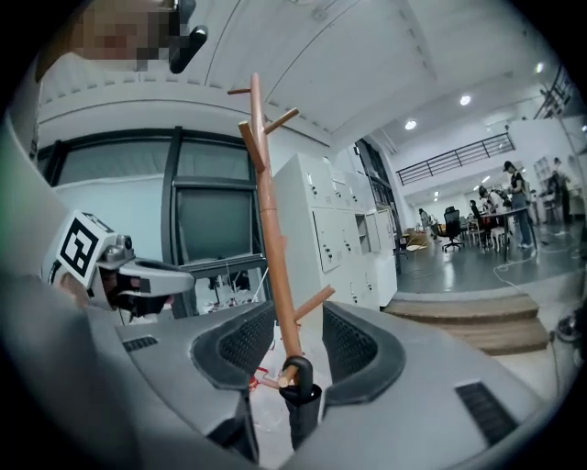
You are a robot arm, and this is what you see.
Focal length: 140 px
the surface at 235,286 ↔ the surface at 238,139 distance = 1.8 m
the surface at 235,286 z distance from camera = 1.4 m
range the surface at 336,137 to the surface at 400,315 = 2.7 m
farther from viewpoint the surface at 189,234 vs the surface at 336,137 = The surface at 336,137
the surface at 251,289 distance to camera = 1.5 m
distance from camera to the surface at 316,138 = 1.9 m
the surface at 400,315 depth from viewpoint = 1.2 m
